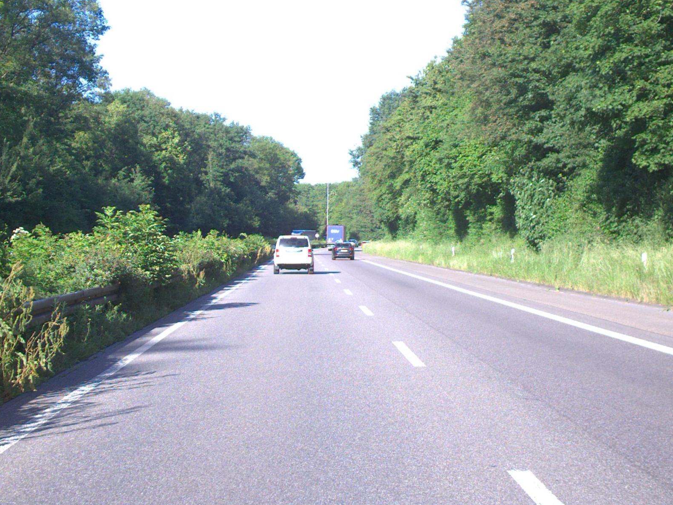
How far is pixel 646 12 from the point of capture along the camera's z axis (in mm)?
42045

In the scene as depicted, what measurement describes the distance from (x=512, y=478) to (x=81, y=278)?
14829 mm

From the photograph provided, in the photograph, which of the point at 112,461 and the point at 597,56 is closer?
the point at 112,461

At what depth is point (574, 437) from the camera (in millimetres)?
11734

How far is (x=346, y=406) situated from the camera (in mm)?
13802

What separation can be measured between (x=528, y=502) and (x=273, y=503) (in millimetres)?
1535

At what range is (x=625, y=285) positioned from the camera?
3828cm

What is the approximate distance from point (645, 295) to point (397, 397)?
2195 cm

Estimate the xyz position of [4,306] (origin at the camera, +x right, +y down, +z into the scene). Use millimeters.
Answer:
(-3144, 509, 13699)

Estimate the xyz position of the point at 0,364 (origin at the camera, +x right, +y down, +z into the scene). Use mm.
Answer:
(-3100, 1023, 13368)

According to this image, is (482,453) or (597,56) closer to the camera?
(482,453)

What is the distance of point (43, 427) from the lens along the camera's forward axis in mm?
12004

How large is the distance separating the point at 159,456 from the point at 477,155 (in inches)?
2586

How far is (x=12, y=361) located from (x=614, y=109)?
31.4 meters

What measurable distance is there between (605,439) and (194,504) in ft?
14.5

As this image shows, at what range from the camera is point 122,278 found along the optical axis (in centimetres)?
2385

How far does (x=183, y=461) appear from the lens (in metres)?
10.3

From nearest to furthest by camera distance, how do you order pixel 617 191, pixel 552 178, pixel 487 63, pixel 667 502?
pixel 667 502
pixel 617 191
pixel 552 178
pixel 487 63

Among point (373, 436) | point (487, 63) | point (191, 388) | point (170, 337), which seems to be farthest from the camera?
point (487, 63)

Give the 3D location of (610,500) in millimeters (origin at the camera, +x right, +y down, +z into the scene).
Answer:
(1670, 1501, 8892)

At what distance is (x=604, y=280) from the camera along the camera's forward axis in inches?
1612

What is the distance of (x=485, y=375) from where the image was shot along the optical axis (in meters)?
17.0

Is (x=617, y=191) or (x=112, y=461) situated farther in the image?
(x=617, y=191)
